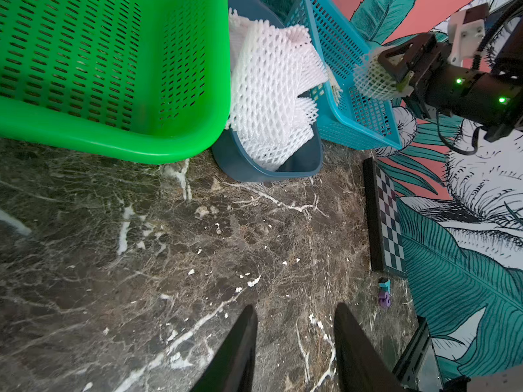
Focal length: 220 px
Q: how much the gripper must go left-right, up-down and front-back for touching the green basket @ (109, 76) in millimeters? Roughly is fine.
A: left: 172 mm, up: 84 mm, forward: 165 mm
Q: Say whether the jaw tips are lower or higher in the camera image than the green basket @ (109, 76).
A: lower
